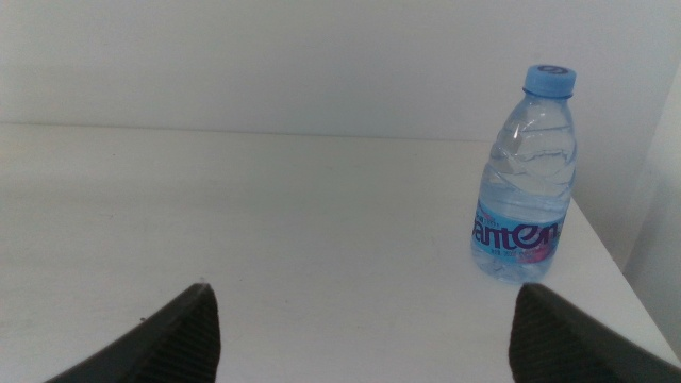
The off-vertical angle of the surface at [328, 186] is 90°.
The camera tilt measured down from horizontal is 29°.
